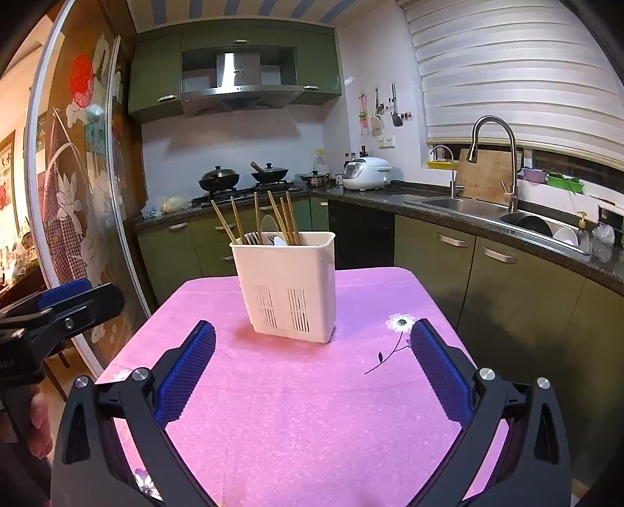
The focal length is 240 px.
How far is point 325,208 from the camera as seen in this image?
1568 mm

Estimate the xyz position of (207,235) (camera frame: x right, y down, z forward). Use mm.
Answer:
(-691, -151, 1522)

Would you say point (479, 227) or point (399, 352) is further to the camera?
point (479, 227)

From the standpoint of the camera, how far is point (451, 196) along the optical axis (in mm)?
1095

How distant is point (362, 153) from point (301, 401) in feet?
6.077

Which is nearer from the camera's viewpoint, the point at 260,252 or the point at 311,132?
the point at 260,252

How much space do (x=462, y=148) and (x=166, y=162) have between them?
222.7 centimetres

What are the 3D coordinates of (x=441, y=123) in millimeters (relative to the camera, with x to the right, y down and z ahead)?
(838, -851, 1186)

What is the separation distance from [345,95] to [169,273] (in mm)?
2007

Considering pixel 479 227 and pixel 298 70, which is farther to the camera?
pixel 298 70

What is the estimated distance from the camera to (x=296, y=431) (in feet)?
0.697

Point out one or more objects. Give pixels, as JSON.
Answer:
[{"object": "glass door", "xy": [78, 218]}]

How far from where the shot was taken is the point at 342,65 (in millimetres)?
1614

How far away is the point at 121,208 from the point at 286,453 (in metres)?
1.641

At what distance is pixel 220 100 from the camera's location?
4.706 ft

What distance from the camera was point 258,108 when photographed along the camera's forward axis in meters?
1.841

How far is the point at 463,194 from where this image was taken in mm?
1084

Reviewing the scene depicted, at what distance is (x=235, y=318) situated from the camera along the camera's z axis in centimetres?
42.9
